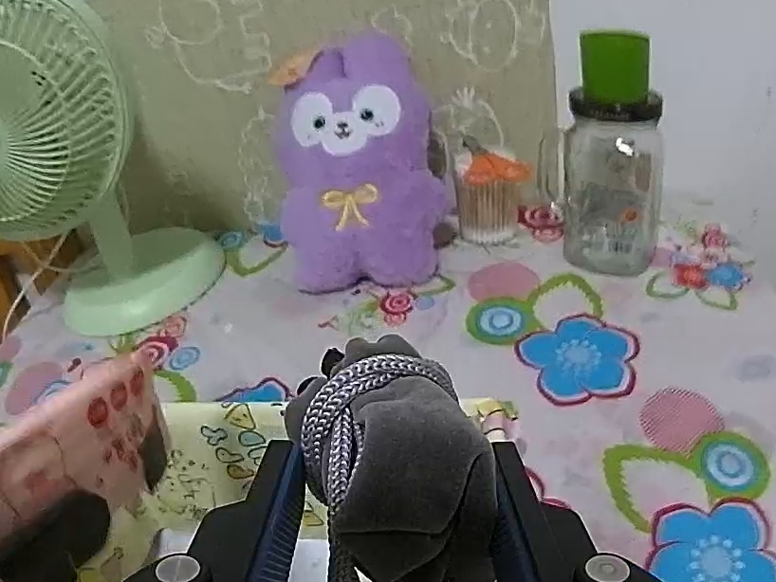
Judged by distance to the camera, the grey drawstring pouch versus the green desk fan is closer.
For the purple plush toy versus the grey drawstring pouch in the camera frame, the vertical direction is up.
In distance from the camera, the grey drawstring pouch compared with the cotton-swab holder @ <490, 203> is closer.
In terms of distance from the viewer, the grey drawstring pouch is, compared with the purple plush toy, closer.
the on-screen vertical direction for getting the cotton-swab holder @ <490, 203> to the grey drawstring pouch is down
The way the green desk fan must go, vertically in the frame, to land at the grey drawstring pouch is down.
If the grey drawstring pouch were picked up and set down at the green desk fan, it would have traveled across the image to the left.
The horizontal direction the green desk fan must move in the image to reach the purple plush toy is right.
